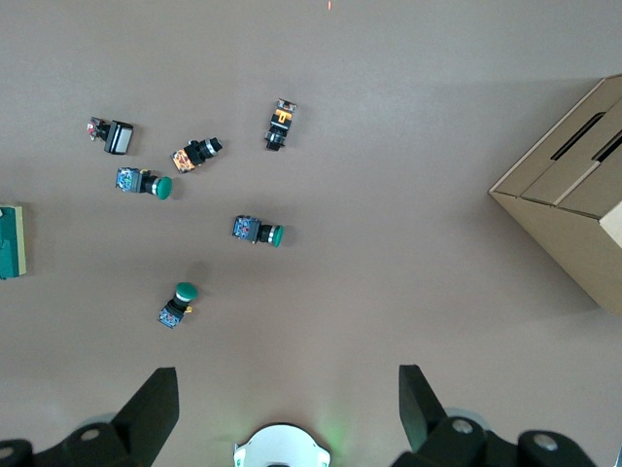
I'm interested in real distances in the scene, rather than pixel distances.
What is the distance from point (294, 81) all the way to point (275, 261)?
295mm

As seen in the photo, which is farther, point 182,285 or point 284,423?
point 284,423

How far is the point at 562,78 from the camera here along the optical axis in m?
0.581

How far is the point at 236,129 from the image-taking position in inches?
23.60

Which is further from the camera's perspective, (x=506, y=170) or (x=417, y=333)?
(x=417, y=333)

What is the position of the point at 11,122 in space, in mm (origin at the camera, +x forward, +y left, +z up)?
(596, 484, 181)

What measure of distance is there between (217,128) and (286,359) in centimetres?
42.4

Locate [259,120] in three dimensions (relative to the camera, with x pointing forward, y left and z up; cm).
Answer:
(59.6, 8.5, 18.2)

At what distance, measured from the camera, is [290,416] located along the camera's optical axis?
2.376 feet

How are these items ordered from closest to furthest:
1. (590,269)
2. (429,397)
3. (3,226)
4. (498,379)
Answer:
(429,397), (590,269), (3,226), (498,379)

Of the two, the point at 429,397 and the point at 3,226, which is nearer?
the point at 429,397

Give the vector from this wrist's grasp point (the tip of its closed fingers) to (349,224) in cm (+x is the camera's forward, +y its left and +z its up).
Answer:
(47.2, -7.1, 7.8)

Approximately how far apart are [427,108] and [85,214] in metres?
0.591

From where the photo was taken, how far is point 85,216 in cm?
63.3

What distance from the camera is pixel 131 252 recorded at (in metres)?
0.648

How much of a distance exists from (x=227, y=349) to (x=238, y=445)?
0.690ft

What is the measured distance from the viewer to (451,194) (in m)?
0.624

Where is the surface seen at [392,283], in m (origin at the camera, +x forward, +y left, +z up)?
(0.661, -0.138, -0.085)

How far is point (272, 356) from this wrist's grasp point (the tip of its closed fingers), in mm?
560

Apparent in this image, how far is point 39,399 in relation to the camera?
2.354 ft

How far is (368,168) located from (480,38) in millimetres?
257

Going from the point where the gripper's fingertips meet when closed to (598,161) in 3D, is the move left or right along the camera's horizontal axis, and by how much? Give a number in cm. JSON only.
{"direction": "right", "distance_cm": 35.4}

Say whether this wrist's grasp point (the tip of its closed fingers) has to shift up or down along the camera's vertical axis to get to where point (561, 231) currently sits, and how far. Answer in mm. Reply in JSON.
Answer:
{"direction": "up", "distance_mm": 65}

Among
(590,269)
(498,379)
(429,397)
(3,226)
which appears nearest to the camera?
(429,397)

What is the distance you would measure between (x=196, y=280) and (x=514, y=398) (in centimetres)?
63.7

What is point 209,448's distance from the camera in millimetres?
742

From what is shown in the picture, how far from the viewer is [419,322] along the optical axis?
2.226ft
